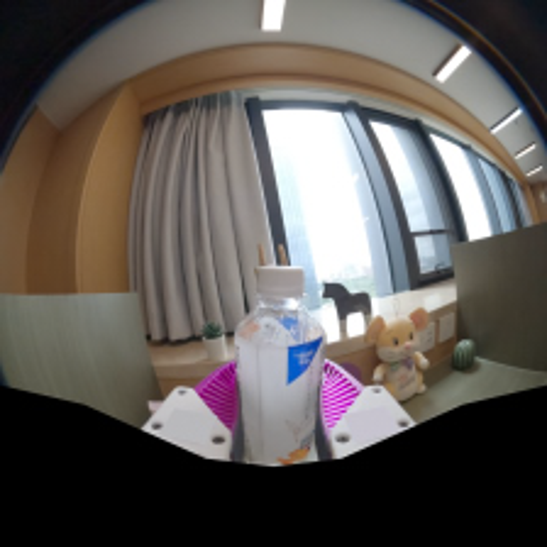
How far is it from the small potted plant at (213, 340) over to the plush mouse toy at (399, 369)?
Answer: roughly 47.1cm
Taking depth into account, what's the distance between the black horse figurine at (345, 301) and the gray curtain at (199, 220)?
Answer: It comes to 61.3cm.
